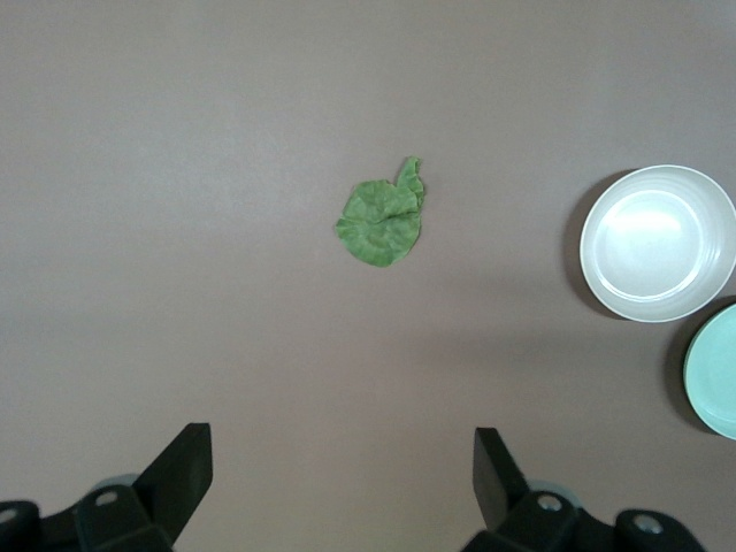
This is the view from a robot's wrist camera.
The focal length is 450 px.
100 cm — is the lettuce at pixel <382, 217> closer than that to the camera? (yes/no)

Yes

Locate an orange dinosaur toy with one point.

I can't find the orange dinosaur toy in this picture.

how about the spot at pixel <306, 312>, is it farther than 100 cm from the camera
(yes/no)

No

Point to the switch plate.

I'd need a view that shows the switch plate, and this one doesn't.

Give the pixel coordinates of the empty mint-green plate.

<713, 373>

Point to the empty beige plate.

<658, 244>

